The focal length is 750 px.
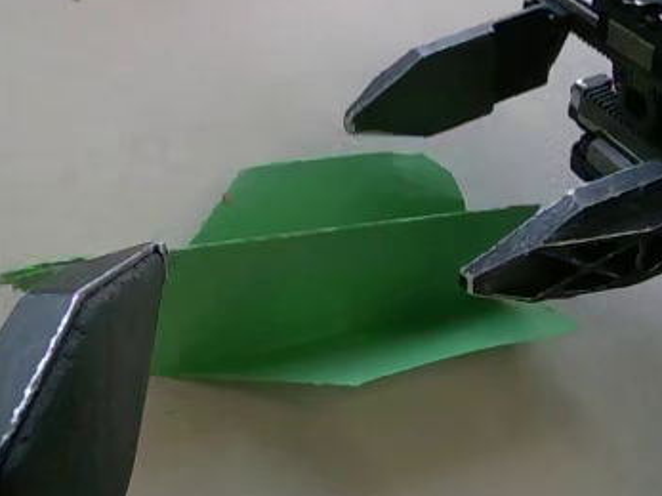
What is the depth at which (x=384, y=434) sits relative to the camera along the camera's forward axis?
19.1 centimetres

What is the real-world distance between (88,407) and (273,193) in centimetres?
15.1

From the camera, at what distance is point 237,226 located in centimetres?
21.5

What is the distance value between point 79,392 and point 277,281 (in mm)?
115

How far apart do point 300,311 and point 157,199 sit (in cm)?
5.3

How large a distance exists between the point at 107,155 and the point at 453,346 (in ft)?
0.37

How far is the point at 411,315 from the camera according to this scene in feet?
0.71

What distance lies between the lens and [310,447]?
0.604ft

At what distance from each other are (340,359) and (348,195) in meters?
0.05

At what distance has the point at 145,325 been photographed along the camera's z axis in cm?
9.7

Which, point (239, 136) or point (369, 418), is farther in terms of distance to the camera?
point (239, 136)

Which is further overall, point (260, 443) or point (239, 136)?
point (239, 136)

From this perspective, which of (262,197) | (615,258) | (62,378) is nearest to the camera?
(62,378)

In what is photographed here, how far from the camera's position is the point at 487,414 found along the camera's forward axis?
20.1 centimetres

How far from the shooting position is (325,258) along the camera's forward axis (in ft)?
0.62

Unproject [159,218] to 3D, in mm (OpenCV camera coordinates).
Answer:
(-47, -8, 208)

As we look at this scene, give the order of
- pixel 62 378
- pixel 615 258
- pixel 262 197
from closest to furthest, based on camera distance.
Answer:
pixel 62 378 → pixel 615 258 → pixel 262 197

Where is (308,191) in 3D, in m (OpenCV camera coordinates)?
(-0.007, -0.017, 0.225)

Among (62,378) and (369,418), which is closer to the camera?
(62,378)

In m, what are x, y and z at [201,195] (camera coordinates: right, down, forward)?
(-0.037, -0.015, 0.218)

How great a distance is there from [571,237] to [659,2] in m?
0.07

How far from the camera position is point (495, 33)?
221 mm

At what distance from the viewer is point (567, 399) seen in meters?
0.21
